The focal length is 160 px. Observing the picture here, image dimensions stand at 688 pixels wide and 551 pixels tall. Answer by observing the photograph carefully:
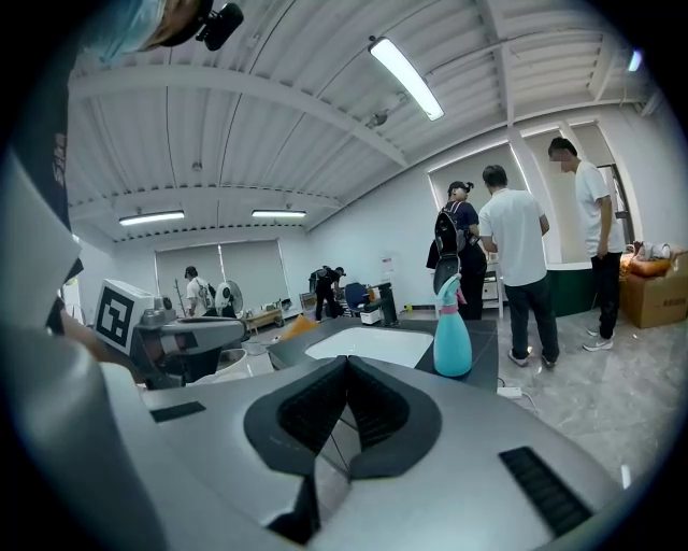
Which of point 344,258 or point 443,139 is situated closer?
point 443,139

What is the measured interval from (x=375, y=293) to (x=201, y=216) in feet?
14.605

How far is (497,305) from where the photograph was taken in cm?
173.8

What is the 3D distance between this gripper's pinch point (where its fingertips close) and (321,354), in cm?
51.0

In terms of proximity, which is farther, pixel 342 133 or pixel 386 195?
pixel 386 195

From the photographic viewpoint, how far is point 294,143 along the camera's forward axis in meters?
1.841

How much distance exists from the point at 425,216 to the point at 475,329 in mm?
2921

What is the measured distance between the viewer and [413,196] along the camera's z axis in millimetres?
2896

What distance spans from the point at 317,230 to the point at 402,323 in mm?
4732

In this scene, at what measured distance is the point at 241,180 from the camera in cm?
223.7

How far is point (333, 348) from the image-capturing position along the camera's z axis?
23.34 inches

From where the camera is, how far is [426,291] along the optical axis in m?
3.000

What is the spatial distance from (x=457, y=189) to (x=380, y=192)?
221.4 cm

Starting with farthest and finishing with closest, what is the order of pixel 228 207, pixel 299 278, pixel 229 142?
pixel 299 278
pixel 228 207
pixel 229 142

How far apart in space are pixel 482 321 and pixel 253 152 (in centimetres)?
290.1

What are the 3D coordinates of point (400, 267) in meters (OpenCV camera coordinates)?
(1.136, -0.172, 3.315)

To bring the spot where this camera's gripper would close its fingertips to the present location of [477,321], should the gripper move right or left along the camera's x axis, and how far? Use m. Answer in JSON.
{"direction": "right", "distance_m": 0.482}

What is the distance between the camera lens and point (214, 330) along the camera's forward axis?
5.88 inches

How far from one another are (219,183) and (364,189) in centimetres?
285.2

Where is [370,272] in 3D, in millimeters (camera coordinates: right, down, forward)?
(574, -67, 3860)

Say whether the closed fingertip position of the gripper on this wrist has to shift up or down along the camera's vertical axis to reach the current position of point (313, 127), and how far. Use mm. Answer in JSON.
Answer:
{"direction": "up", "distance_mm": 1963}

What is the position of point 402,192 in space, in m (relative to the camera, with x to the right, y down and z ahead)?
(1.153, -1.717, 3.027)

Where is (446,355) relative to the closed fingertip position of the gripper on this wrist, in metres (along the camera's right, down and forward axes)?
(0.215, 0.113, 0.180)

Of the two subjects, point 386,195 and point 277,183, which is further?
point 386,195

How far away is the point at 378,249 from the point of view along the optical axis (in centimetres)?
361.2

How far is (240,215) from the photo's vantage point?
3.424 meters

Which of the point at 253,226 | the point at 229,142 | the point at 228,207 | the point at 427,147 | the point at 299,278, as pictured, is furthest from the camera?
the point at 299,278
